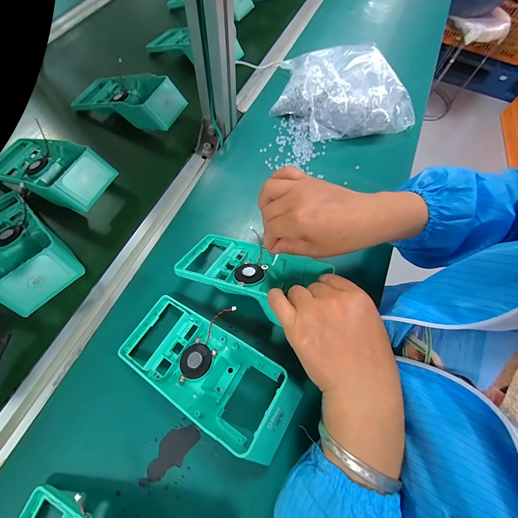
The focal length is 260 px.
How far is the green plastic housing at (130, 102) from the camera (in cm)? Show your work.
Edge pixels: (89, 84), (183, 111)
Real size ≈ 16.3 cm
Size in the image = √((183 − 89)² + (111 − 84)²) = 98 px
Depth = focal length × real size / size in the image = 260 × 16.3 / 98 = 43.2 cm
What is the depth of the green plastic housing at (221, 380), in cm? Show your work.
Edge pixels: (140, 322), (284, 433)
Real size ≈ 18.7 cm
Size in the image = √((284 − 140)² + (433 − 322)²) = 182 px
Depth = focal length × real size / size in the image = 260 × 18.7 / 182 = 26.7 cm
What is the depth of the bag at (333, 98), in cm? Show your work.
Edge pixels: (269, 114), (410, 97)
Real size ≈ 24.6 cm
Size in the image = √((410 − 269)² + (114 − 97)²) = 142 px
Depth = focal length × real size / size in the image = 260 × 24.6 / 142 = 45.0 cm
